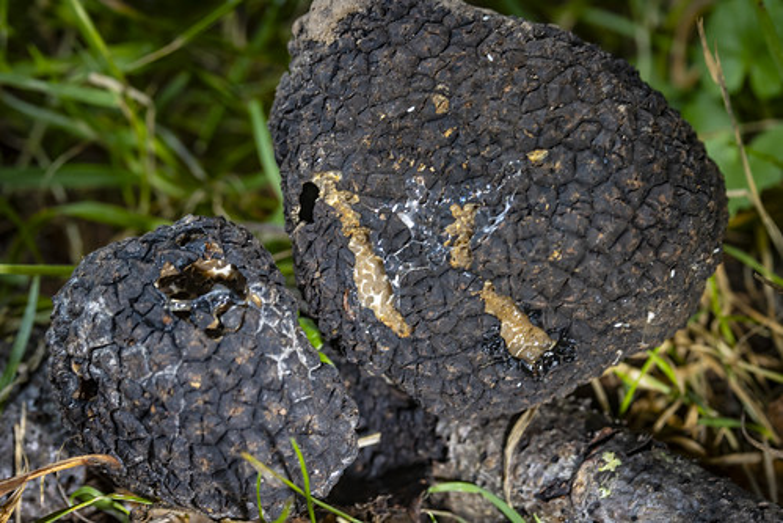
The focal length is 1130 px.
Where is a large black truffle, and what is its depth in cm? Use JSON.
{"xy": [195, 371], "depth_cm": 14.2}
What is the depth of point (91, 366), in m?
0.14
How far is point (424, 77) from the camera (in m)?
0.15
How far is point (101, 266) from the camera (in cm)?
14.7
